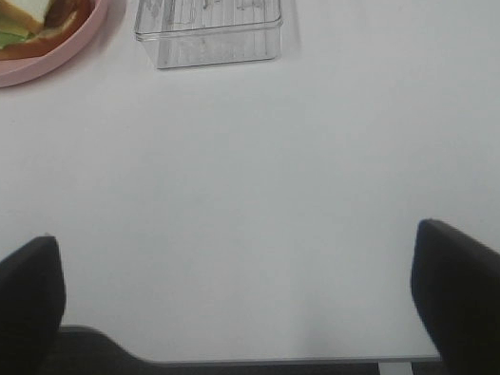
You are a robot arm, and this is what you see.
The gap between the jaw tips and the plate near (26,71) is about 15.2 inches.
